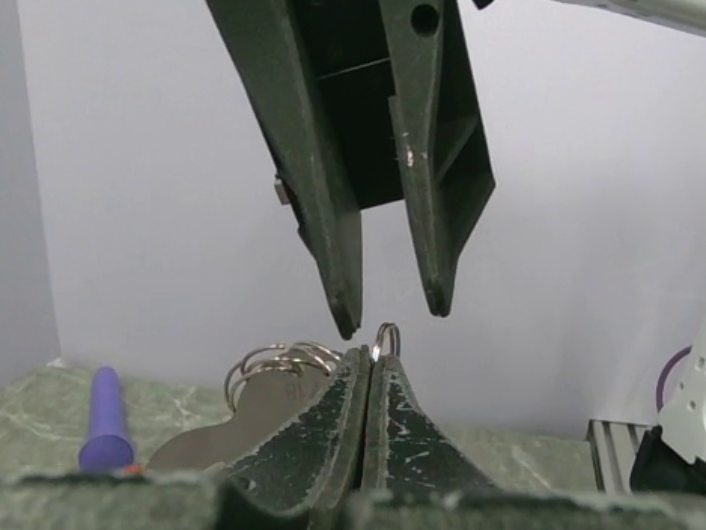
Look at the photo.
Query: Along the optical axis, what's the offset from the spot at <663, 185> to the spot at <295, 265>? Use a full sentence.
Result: The additional distance from the camera to the spot at <295, 265>, beyond the spot at <663, 185>, is 5.0 in.
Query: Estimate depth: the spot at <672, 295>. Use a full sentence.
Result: The camera is separated from the spot at <672, 295> by 27.4 in.
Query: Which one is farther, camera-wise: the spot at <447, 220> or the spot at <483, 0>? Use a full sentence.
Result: When the spot at <447, 220> and the spot at <483, 0> are compared by camera distance, the farther is the spot at <483, 0>.
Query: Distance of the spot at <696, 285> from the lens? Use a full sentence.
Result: Relative to the camera, the spot at <696, 285> sits at a depth of 27.0 in.
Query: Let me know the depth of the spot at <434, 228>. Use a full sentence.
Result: The distance between the camera and the spot at <434, 228> comes out to 6.5 in.
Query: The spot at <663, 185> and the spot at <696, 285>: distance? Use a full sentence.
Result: The straight-line distance between the spot at <663, 185> and the spot at <696, 285> is 4.7 in.
